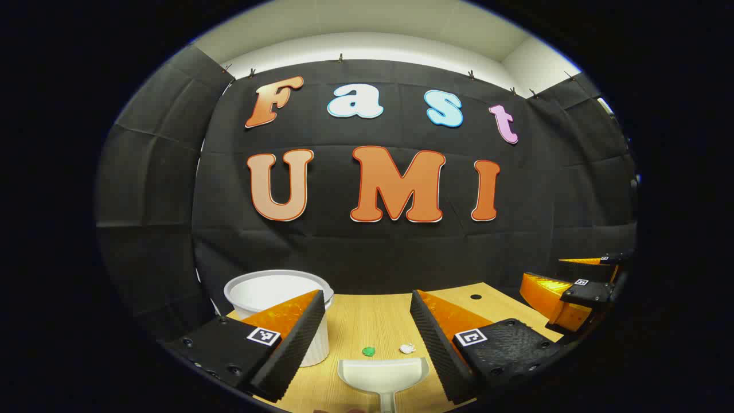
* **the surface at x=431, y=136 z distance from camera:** 24.4 inches.
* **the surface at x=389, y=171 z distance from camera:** 24.4 inches.
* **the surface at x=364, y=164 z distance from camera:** 24.4 inches.
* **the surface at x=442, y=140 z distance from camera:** 24.3 inches.
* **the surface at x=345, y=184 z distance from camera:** 24.4 inches.
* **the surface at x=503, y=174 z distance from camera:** 24.2 inches.
